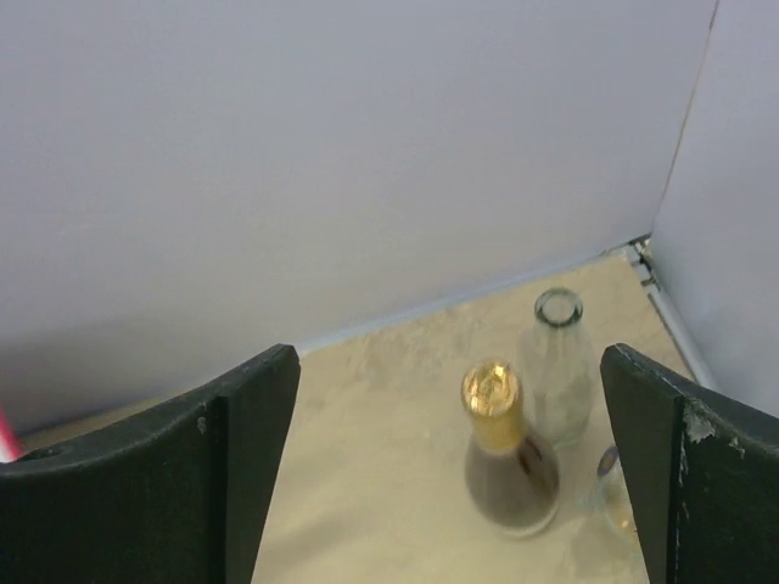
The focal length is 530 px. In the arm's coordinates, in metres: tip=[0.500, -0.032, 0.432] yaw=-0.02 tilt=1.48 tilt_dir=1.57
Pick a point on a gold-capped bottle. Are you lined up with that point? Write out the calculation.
Gold-capped bottle: pixel (509, 460)
Spot straight below the gripper: (525, 556)
Gap right in the picture ≈ 0.005 m, after correcting for the viewing angle (in raw pixels, the point is left of the landing spot)
Gap up in the picture ≈ 0.022 m
Picture right, in the arm's axes = (cos(yaw), sin(yaw)) = (cos(-0.02), sin(-0.02)) = (1.000, -0.020)
Picture up, in the arm's axes = (-sin(yaw), cos(yaw)) = (0.020, 1.000)
Move = gap right × picture right + gap up × picture up = 0.005 × (1.000, -0.020) + 0.022 × (0.020, 1.000) = (0.005, 0.022) m
Target = tip + move = (0.500, -0.032) + (0.005, 0.022) = (0.505, -0.010) m
Distance to move = √(0.005² + 0.022²) = 0.023 m
Lined up (within 0.02 m)? 0.023 ≥ 0.02, so no
